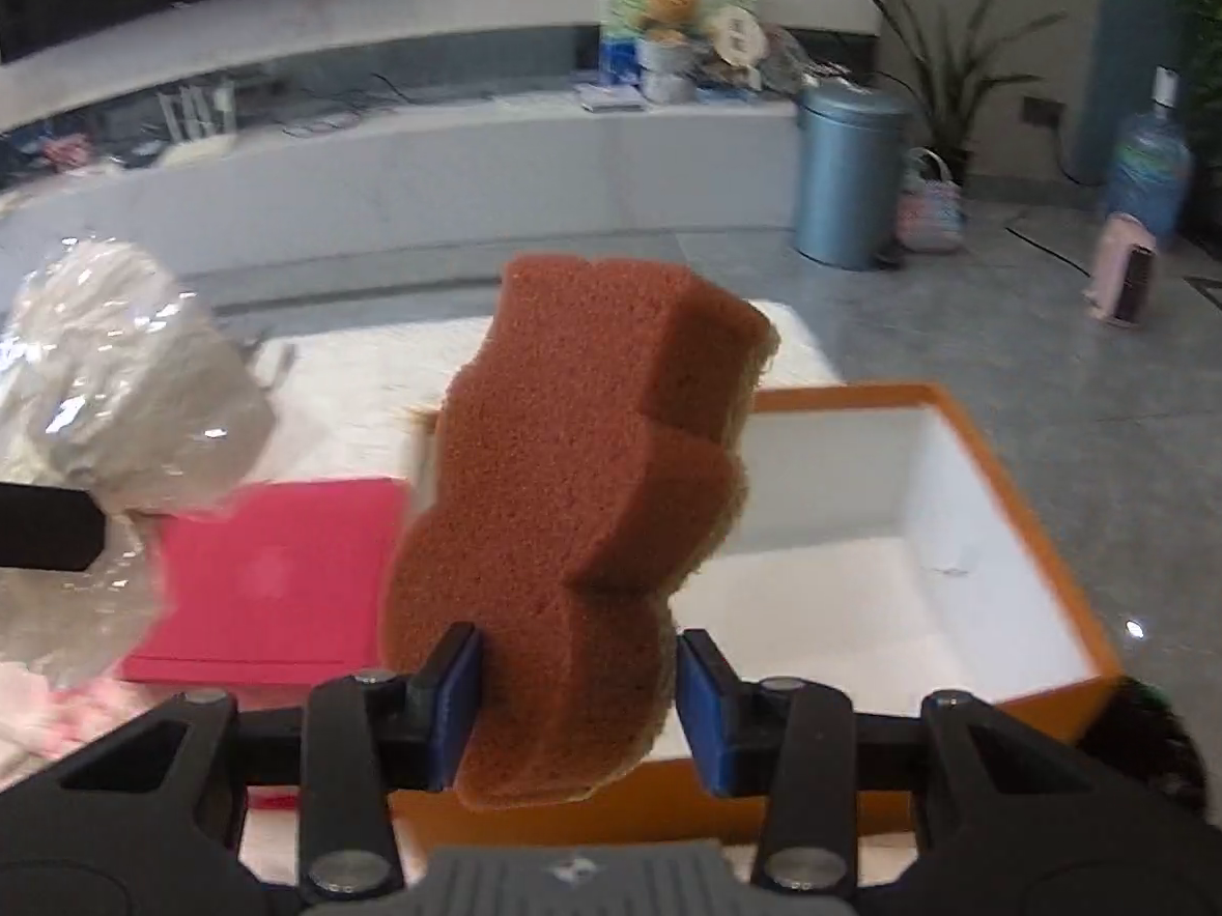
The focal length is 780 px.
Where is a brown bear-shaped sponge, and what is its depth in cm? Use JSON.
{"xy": [584, 532], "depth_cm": 12.7}
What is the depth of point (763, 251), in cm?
174.2
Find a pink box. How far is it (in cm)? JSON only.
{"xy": [272, 581], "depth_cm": 30.5}
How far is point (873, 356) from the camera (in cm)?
140.2
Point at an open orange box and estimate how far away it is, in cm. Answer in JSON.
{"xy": [870, 576], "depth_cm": 44.7}
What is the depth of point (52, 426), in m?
0.140
